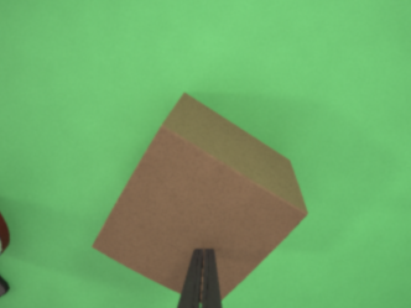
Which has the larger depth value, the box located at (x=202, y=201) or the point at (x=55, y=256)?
the point at (x=55, y=256)

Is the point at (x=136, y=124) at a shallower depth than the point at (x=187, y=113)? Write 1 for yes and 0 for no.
0

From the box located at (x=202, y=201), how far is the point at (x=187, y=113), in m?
0.043 m

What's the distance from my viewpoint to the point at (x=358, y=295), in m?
0.236 m

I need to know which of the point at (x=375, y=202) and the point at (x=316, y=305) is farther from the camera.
the point at (x=316, y=305)

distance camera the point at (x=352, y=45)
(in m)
0.160 m

